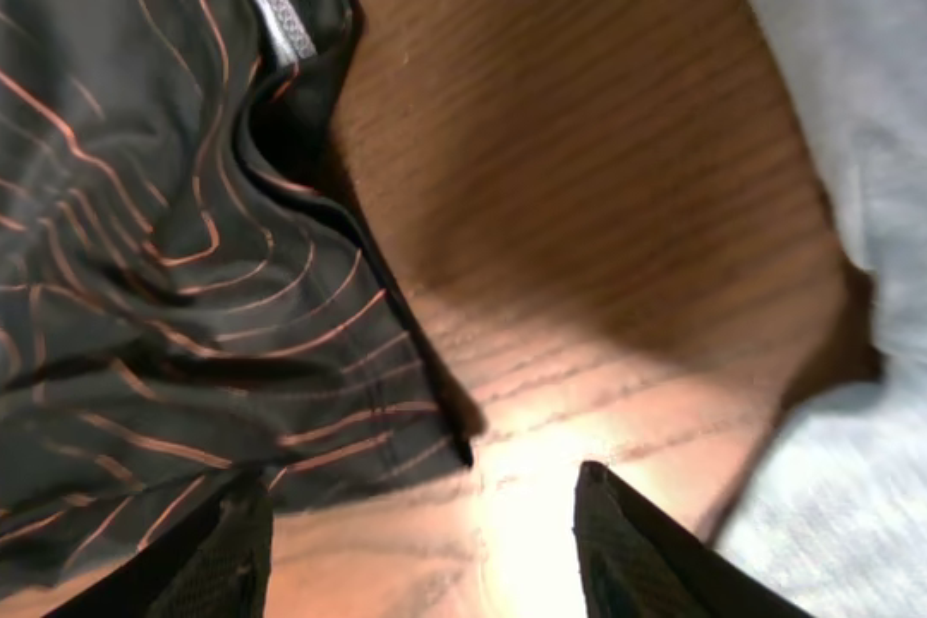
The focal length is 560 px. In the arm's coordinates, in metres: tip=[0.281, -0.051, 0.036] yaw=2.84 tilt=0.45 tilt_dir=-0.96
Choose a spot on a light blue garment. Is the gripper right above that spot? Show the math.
Light blue garment: at (848, 531)
Where the gripper would land: (489, 415)
Offset right in the picture: about 0.076 m
Offset up in the picture: about -0.013 m
Picture right, in the arm's axes = (cos(yaw), sin(yaw)) = (cos(2.84), sin(2.84)) = (-0.955, 0.297)
Picture up, in the arm's axes = (-sin(yaw), cos(yaw)) = (-0.297, -0.955)
Move = offset right * picture right + offset up * picture up = 0.076 * (-0.955, 0.297) + (-0.013) * (-0.297, -0.955) = (-0.069, 0.035) m
Goal = tip + move = (0.281, -0.051) + (-0.069, 0.035) = (0.212, -0.016) m
Distance to move = sqrt((-0.069)^2 + 0.035^2) = 0.077 m
Lined up (within 0.02 m)? 0.077 >= 0.02, so no
